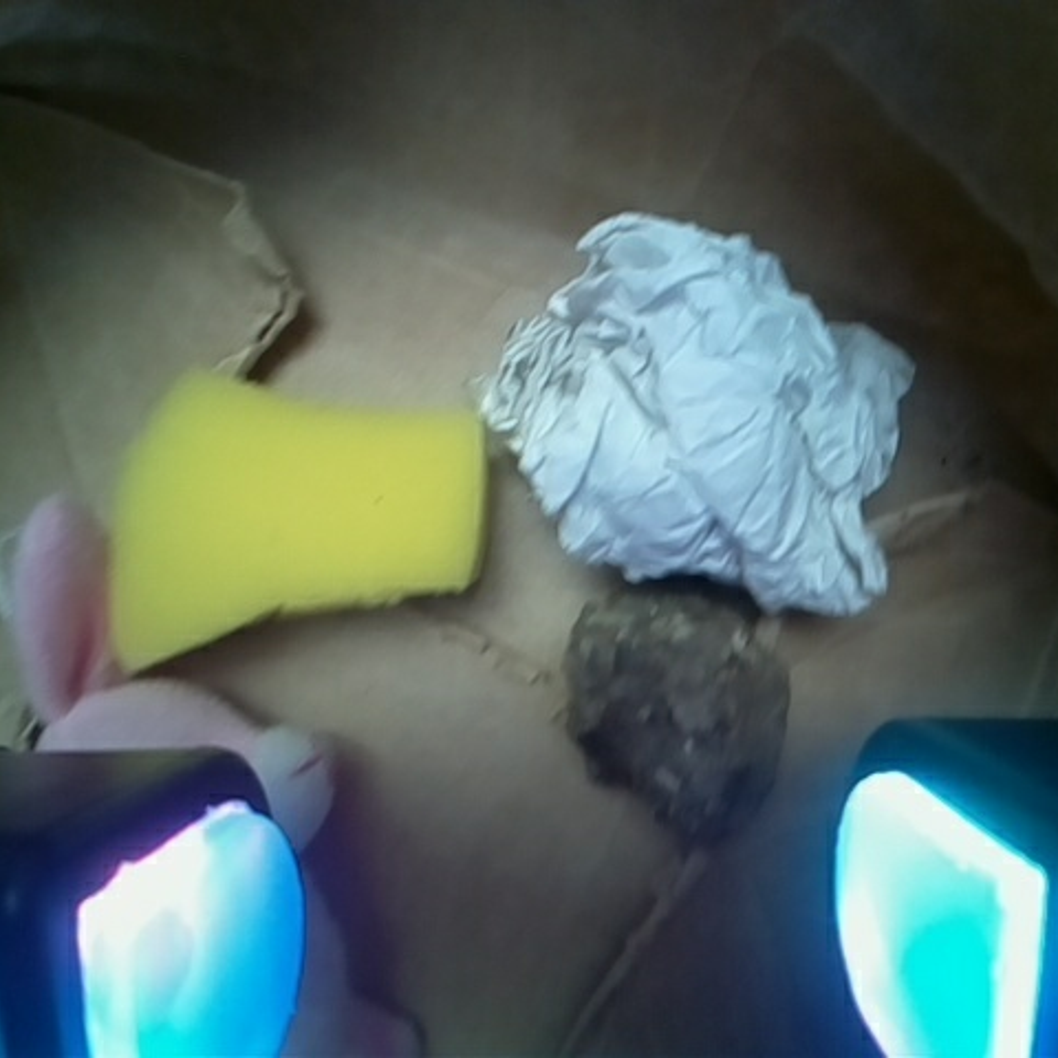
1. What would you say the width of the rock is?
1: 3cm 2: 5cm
1
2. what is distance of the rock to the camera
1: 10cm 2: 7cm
1
